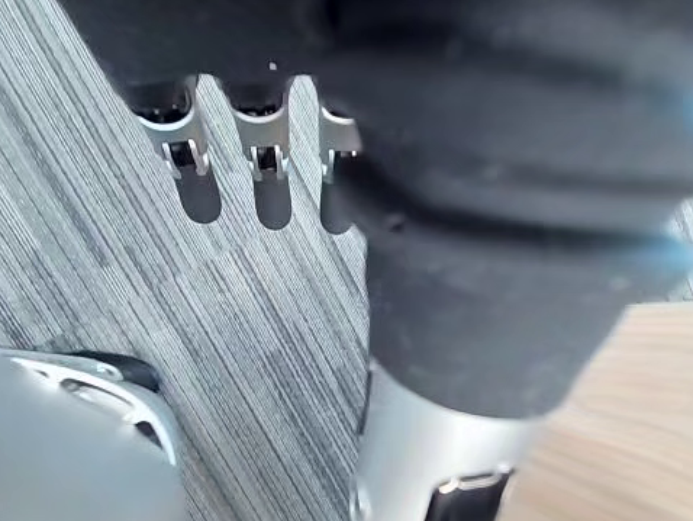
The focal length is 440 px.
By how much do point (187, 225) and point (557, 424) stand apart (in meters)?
0.476

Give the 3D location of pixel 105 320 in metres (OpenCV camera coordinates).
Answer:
(-0.295, 0.073, 0.520)

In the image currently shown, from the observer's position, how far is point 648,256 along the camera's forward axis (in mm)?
48

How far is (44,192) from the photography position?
20.15 inches

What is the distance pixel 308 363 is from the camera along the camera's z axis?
2.045ft

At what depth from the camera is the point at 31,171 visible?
509 millimetres

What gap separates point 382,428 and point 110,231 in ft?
1.826

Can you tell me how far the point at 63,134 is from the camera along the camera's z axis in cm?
52.9

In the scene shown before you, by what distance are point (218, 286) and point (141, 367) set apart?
0.141 m

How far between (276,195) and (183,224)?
0.420 metres

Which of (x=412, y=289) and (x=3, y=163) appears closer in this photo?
(x=412, y=289)

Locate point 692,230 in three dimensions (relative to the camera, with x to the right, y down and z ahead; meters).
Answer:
(0.782, -0.064, 1.051)

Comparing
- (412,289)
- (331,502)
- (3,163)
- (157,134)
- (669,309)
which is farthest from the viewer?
(331,502)

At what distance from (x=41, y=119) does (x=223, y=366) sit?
36.8cm

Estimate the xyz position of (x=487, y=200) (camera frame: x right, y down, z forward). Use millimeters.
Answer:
(15, -6, 47)

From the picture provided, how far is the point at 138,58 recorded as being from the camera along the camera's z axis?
0.221ft

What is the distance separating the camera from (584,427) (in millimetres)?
335

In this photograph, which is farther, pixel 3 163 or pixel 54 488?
pixel 3 163

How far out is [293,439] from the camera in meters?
0.598

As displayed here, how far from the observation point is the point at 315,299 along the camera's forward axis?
64.2 cm

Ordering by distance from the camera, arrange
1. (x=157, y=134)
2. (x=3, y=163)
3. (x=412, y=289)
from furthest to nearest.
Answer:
(x=3, y=163)
(x=157, y=134)
(x=412, y=289)

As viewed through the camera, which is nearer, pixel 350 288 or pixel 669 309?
pixel 669 309

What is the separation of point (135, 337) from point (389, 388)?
54.3 cm
